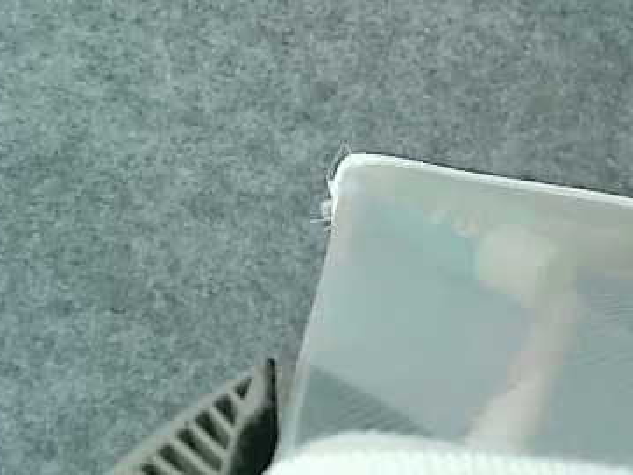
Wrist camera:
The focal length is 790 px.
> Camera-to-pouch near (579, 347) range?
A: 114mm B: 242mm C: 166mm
B
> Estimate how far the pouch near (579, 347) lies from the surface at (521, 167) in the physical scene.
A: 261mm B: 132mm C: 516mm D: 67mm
D
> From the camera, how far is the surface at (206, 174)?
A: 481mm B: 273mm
B
